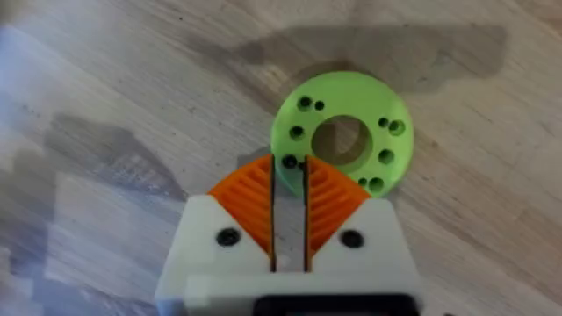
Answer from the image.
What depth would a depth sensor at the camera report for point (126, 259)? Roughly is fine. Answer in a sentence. I'd estimate 10 inches.
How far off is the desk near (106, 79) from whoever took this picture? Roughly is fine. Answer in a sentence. The camera is 9 inches from the desk near (106, 79).
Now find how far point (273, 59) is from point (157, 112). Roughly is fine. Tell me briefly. Estimated: 3 inches.
